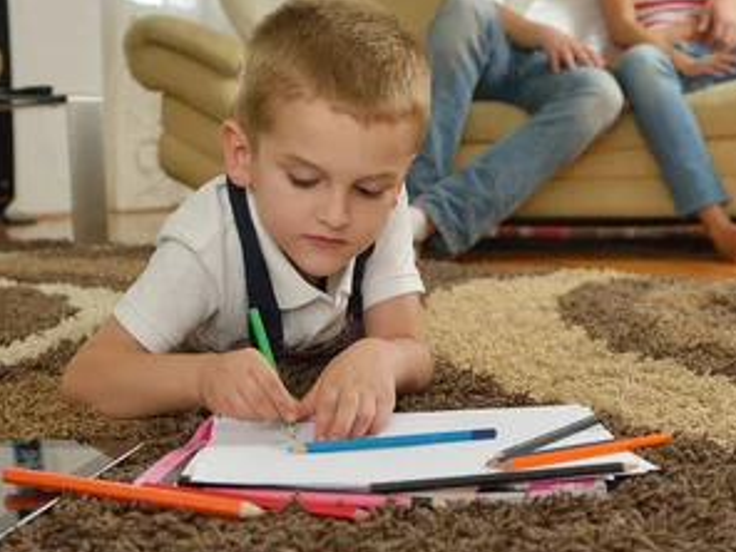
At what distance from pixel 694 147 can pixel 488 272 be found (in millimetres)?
640

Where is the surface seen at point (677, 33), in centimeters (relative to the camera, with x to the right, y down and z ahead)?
(73, -57, 247)

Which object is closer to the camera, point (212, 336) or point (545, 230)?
point (212, 336)

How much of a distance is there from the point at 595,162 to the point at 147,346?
64.4 inches

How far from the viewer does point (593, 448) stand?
0.71 meters

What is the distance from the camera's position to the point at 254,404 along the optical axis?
783 millimetres

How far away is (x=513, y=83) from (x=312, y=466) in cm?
187

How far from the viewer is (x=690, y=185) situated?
2.23m

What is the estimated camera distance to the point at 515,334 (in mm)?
1298

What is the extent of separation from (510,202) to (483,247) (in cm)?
42

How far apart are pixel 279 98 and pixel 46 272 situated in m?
1.24

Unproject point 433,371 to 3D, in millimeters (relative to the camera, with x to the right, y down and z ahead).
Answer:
(67, 97, 1073)

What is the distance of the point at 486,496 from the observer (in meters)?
0.68

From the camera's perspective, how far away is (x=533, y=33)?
7.81 ft

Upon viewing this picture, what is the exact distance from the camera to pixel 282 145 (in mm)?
889

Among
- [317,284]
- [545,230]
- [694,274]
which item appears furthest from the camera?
[545,230]

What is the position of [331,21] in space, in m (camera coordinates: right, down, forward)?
(-0.03, -0.22, 0.91)

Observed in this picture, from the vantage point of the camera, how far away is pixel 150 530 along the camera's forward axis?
0.64m

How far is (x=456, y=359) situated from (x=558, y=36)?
1.38 m

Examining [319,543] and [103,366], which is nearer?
[319,543]

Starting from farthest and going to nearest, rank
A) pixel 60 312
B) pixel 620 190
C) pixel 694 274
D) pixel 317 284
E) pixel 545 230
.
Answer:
pixel 545 230 > pixel 620 190 > pixel 694 274 > pixel 60 312 > pixel 317 284

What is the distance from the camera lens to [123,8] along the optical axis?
406cm

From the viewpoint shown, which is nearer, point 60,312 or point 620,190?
point 60,312
